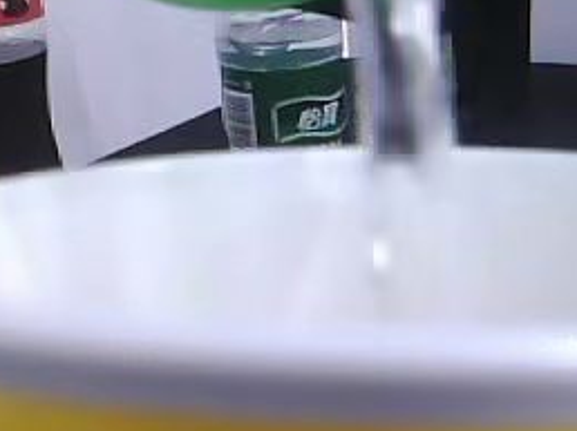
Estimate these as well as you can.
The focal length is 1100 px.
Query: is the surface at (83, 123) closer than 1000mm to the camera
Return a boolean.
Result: True
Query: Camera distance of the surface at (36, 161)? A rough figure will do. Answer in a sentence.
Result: The depth of the surface at (36, 161) is 457mm.
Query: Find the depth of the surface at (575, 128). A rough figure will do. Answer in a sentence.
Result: The surface at (575, 128) appears at a camera distance of 578mm.
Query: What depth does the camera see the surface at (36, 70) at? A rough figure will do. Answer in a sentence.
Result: The surface at (36, 70) appears at a camera distance of 442mm.
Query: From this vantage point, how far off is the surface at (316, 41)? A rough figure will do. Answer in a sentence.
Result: From where the picture was taken, the surface at (316, 41) is about 478mm away.
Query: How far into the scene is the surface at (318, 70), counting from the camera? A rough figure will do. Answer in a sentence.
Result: The surface at (318, 70) is at a depth of 478mm.
